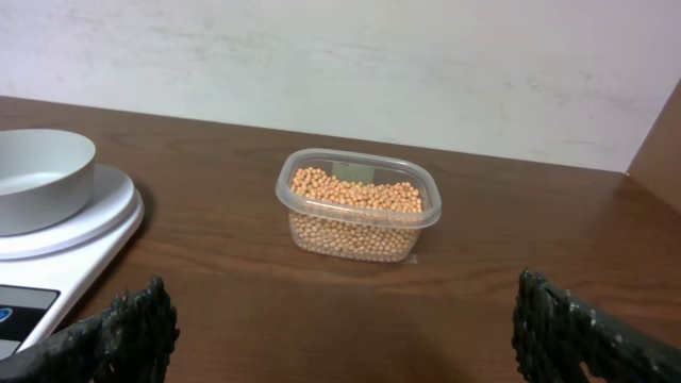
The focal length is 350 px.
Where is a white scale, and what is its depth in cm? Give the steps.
Pixel: (55, 259)
Edges: (23, 234), (88, 287)
Apparent size = √((88 − 23)² + (287 − 234)²) = 84 px
True size ≈ 6.6 cm
Depth = focal length × true size ÷ apparent size = 350 × 6.6 ÷ 84 = 27.5 cm
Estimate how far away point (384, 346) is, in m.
0.270
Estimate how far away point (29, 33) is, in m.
0.530
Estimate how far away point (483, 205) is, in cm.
47.3
